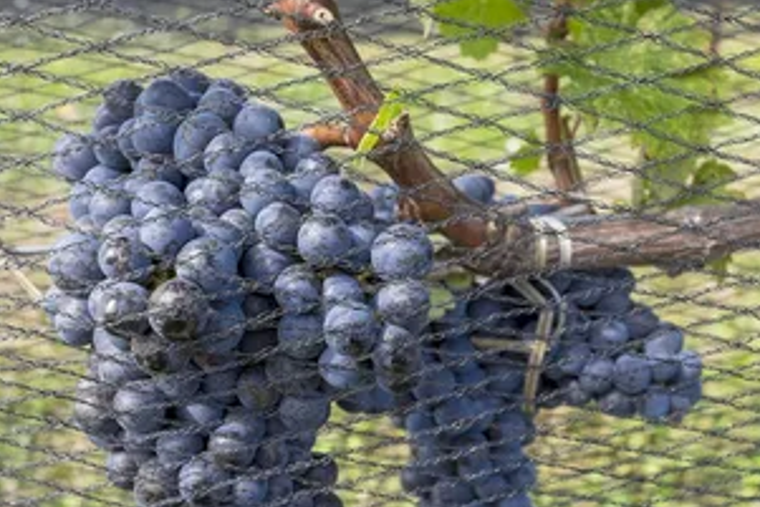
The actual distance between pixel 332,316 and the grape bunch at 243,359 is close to 3.5 cm.
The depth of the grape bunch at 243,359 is 57.6 cm.
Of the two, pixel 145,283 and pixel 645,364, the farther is pixel 645,364.
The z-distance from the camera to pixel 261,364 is 58.5 cm.
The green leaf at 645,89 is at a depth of 69.6 cm.
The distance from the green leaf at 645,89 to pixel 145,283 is 21.5 cm.
